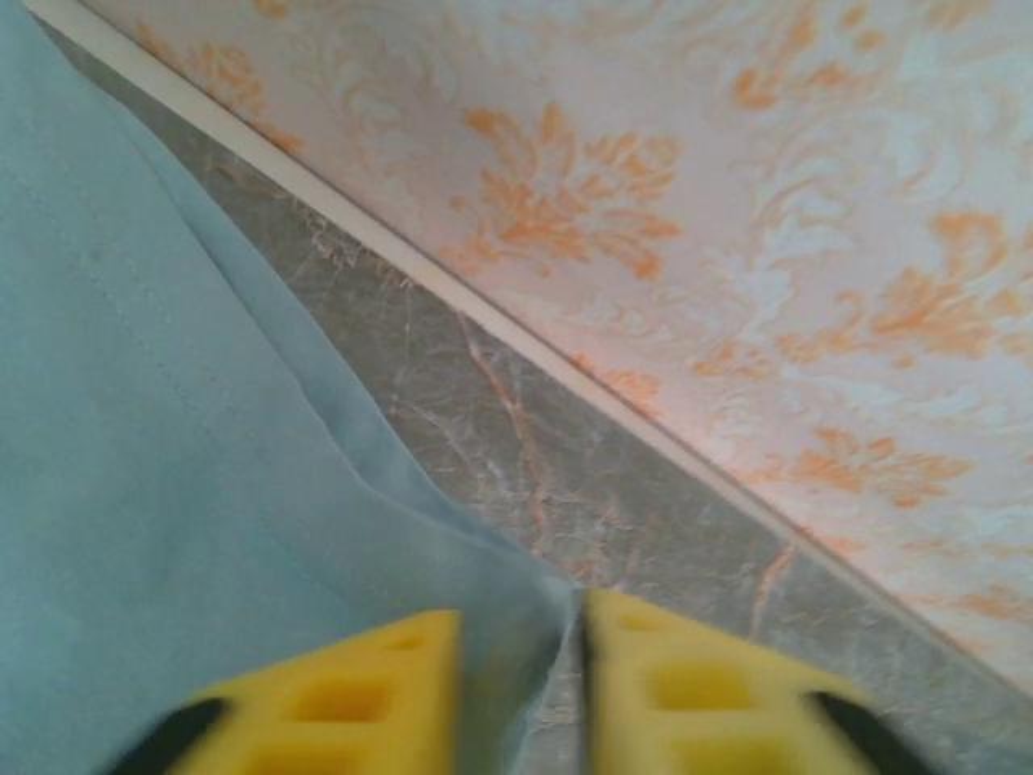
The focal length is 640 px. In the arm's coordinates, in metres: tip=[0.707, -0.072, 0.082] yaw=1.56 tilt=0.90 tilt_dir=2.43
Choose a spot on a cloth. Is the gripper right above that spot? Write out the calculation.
Cloth: at (217, 509)
Where the gripper would land: (402, 599)
Offset right in the picture ≈ -0.032 m
Offset up in the picture ≈ 0.018 m
Picture right, in the arm's axes = (cos(yaw), sin(yaw)) = (cos(1.56), sin(1.56)) = (0.011, 1.000)
Picture up, in the arm's axes = (-sin(yaw), cos(yaw)) = (-1.000, 0.011)
Move = offset right · picture right + offset up · picture up = -0.032 · (0.011, 1.000) + 0.018 · (-1.000, 0.011) = (-0.018, -0.032) m
Target = tip + move = (0.707, -0.072) + (-0.018, -0.032) = (0.689, -0.104) m
Length of the move = √((-0.018)² + (-0.032)²) = 0.037 m
Lined up (within 0.02 m)? 0.037 ≥ 0.02, so no
